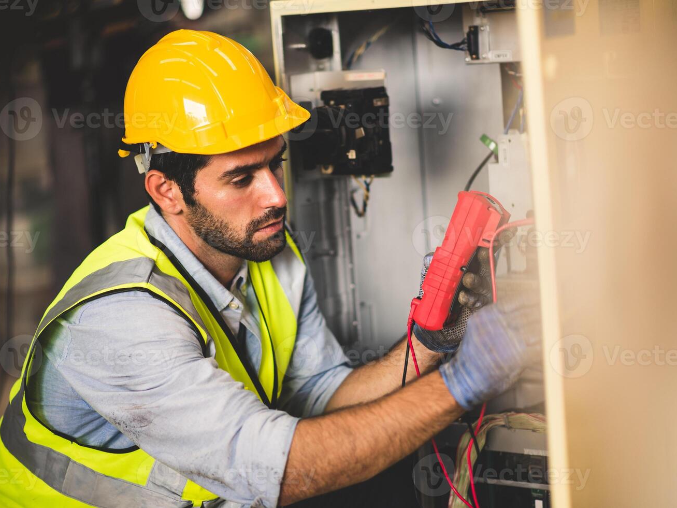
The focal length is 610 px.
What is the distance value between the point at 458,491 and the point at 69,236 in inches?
53.6

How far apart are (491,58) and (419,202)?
0.50 meters

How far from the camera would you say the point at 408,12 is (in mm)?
1648

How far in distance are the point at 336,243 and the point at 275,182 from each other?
621mm

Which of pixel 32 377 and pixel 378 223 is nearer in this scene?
pixel 32 377

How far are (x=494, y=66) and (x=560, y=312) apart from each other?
44.7 inches

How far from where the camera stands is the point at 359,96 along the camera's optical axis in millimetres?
1473

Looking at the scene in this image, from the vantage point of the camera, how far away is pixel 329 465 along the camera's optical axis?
3.00 ft

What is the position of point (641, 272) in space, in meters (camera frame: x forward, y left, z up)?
(0.78, -0.38, -0.02)

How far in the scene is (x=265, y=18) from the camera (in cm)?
234

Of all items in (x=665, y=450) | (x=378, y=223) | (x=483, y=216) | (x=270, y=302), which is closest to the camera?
(x=665, y=450)

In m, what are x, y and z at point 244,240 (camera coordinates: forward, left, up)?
(1.19, 0.18, 0.03)

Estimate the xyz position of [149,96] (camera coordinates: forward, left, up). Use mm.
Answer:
(1126, 350, 291)

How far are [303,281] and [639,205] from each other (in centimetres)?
79

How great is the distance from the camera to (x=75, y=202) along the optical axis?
1.90 metres

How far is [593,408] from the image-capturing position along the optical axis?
0.73 metres

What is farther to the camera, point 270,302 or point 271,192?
point 270,302

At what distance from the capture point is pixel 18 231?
5.84 ft

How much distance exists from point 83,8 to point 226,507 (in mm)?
1519

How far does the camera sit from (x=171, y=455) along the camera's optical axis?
0.95m

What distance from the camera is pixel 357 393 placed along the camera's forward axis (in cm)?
134

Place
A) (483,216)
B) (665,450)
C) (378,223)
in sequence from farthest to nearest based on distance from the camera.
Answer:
(378,223) > (483,216) > (665,450)

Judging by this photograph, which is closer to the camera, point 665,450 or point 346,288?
point 665,450
